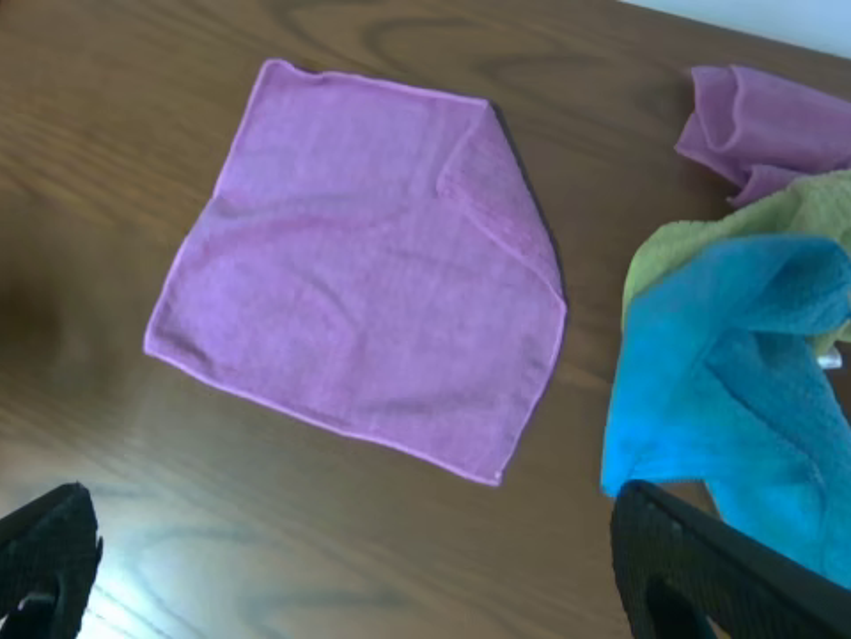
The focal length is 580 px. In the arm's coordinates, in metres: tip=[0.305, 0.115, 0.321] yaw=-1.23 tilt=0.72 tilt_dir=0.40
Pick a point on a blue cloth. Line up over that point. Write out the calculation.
Blue cloth: at (727, 419)
Where the gripper would land: (374, 499)
Gap right in the picture ≈ 0.232 m
Gap up in the picture ≈ 0.050 m
Picture right, in the arm's axes = (cos(yaw), sin(yaw)) = (cos(-1.23), sin(-1.23)) = (0.334, -0.942)
Picture up, in the arm's axes = (-sin(yaw), cos(yaw)) = (0.942, 0.334)
Move = gap right · picture right + gap up · picture up = 0.232 · (0.334, -0.942) + 0.050 · (0.942, 0.334) = (0.125, -0.202) m
Goal = tip + move = (0.305, 0.115) + (0.125, -0.202) = (0.430, -0.087) m
Length of the move = √(0.125² + (-0.202)²) = 0.238 m
Lined up before the move (within 0.02 m)? 0.238 ≥ 0.02, so no
